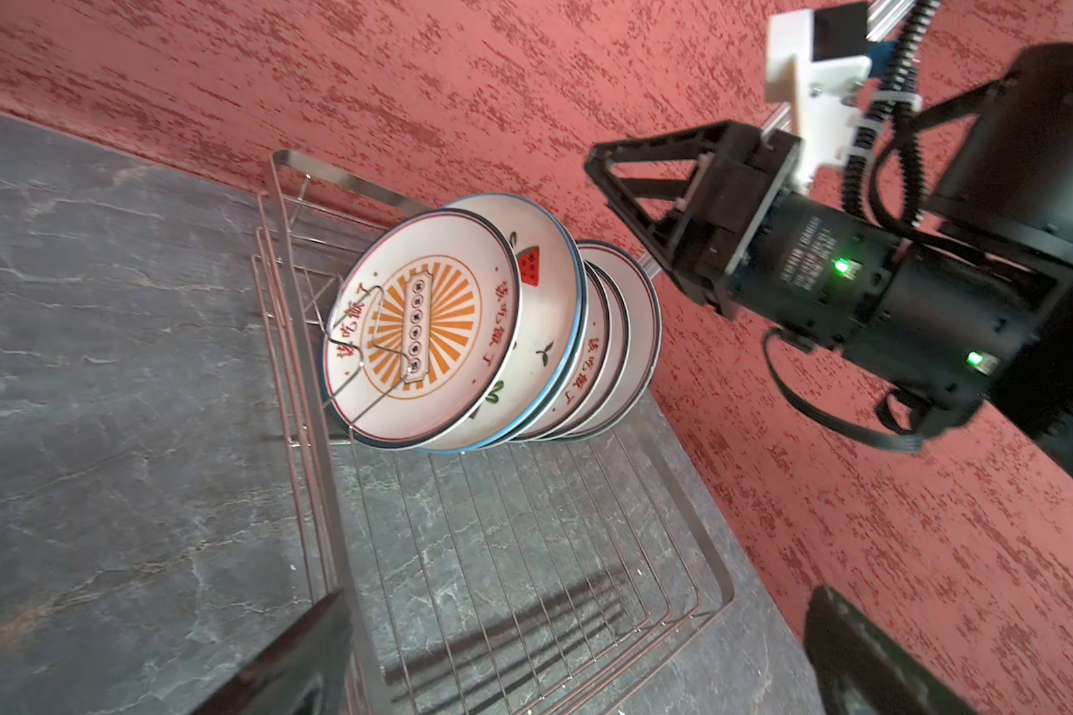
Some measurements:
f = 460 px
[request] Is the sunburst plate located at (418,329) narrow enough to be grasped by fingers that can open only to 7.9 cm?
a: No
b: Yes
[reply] a
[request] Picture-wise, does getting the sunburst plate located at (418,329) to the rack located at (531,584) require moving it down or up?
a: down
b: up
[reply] a
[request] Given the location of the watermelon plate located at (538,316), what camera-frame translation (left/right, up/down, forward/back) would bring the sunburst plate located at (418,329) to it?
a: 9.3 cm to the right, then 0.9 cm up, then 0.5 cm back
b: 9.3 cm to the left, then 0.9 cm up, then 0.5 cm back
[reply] a
